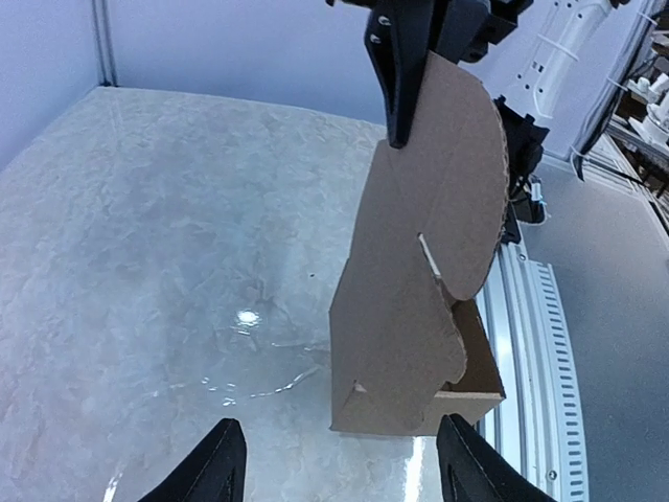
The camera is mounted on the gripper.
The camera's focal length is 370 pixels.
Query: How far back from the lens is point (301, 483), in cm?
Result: Around 25.3 centimetres.
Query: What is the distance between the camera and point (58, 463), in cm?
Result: Estimated at 21.3 centimetres.
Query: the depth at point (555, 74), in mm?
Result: The depth is 344 millimetres.
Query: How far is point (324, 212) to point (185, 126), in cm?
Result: roughly 28.5 centimetres
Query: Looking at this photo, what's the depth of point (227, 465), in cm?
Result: The camera is 7.8 centimetres from point (227, 465).
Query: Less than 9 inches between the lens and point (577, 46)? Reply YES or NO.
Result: NO
